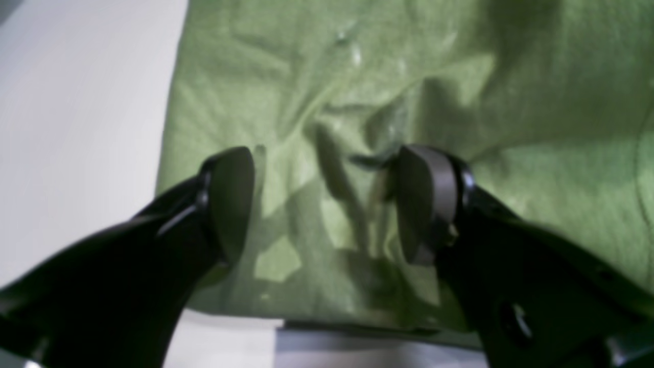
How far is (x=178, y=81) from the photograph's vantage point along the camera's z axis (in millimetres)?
128

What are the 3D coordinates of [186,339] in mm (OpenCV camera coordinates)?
(-68, 70, 128)

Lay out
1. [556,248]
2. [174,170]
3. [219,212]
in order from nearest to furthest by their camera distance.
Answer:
[556,248] → [219,212] → [174,170]

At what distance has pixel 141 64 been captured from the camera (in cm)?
13.1

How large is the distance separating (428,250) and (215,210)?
0.064 meters

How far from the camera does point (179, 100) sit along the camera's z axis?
0.128 metres

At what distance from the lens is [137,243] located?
6.0 cm

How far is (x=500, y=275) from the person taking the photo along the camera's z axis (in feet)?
0.221

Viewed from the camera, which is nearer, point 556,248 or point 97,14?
point 556,248

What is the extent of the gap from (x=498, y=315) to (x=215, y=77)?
0.466 ft

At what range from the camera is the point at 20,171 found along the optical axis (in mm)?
155

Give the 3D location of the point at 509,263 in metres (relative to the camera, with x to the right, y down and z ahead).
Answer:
(0.042, 0.018, 0.065)

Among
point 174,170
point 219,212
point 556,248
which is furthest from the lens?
point 174,170

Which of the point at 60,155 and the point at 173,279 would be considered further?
the point at 60,155

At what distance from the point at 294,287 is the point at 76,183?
127mm

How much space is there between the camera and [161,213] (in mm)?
70

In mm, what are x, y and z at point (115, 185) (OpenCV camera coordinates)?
(-106, -1, 134)

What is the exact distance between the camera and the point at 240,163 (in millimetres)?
97

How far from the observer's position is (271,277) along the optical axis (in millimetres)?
113

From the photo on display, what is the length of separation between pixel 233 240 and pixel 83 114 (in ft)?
0.394

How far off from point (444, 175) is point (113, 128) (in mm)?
152

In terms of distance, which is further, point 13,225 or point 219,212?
point 13,225
